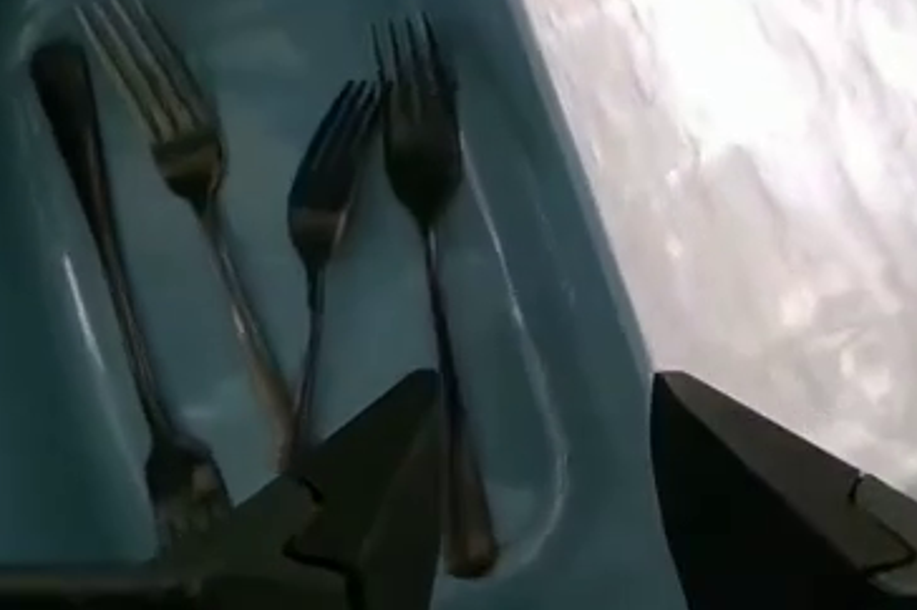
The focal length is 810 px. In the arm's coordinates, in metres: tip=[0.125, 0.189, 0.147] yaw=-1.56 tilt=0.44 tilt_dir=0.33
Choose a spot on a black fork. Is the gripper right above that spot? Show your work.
Black fork: pixel (331, 162)
Where the gripper would land: (569, 356)
Error right in the image ≈ -0.077 m
Error up in the image ≈ 0.062 m
Image right, in the arm's axes = (cos(yaw), sin(yaw)) = (cos(-1.56), sin(-1.56)) = (0.011, -1.000)
Image up, in the arm's axes = (-sin(yaw), cos(yaw)) = (1.000, 0.011)
Move = error right × image right + error up × image up = -0.077 × (0.011, -1.000) + 0.062 × (1.000, 0.011) = (0.061, 0.078) m
Goal = tip + move = (0.125, 0.189) + (0.061, 0.078) = (0.186, 0.267) m
Distance to move = √(0.061² + 0.078²) = 0.099 m
Lined up (within 0.02 m)? 0.099 ≥ 0.02, so no
